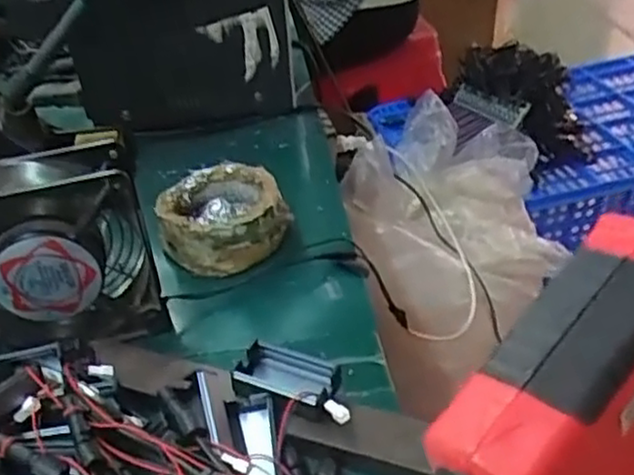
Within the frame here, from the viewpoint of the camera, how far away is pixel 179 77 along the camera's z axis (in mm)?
603

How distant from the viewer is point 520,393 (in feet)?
0.504

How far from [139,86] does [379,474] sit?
393 mm

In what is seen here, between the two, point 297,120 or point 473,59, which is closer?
point 297,120

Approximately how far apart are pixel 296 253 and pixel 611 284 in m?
0.317

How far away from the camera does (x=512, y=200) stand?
0.881 m

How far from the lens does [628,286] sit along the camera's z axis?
166mm

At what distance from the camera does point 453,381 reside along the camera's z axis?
776 millimetres

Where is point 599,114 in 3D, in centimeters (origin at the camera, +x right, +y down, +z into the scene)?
(50.2, -21.9, 130.7)

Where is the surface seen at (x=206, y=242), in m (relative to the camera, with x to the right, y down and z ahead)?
(-0.073, 0.003, 0.462)

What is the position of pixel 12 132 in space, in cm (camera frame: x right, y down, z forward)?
(-23.4, -8.1, 52.8)

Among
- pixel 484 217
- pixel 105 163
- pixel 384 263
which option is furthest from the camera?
pixel 484 217

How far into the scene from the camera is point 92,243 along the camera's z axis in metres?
0.385

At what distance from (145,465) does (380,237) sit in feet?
1.400

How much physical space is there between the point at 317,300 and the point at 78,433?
0.630ft

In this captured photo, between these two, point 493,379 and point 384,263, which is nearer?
point 493,379

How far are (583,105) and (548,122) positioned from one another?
0.264 metres

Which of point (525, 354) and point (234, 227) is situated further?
point (234, 227)

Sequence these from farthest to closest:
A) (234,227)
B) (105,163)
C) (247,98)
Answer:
(247,98), (234,227), (105,163)

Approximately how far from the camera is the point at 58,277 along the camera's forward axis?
39.0cm

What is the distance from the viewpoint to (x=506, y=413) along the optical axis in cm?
15.2

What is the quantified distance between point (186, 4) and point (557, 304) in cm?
46.6

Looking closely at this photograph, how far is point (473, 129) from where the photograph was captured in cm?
117.8
